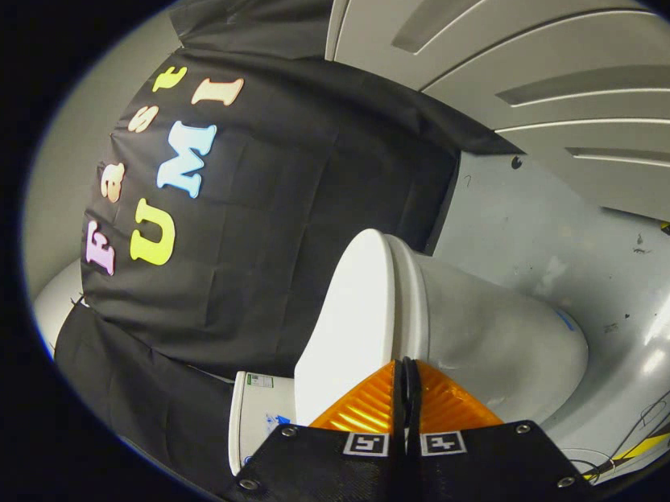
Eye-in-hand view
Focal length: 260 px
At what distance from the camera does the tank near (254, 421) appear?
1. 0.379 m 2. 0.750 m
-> 1
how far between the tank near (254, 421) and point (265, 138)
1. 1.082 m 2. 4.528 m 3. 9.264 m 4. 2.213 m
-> 1
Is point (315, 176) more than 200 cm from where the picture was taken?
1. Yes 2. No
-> 2
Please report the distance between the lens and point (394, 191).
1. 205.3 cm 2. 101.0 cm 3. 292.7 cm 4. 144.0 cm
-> 2
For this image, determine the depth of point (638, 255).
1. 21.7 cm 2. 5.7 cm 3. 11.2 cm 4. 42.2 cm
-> 1
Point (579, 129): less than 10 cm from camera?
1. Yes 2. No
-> 2
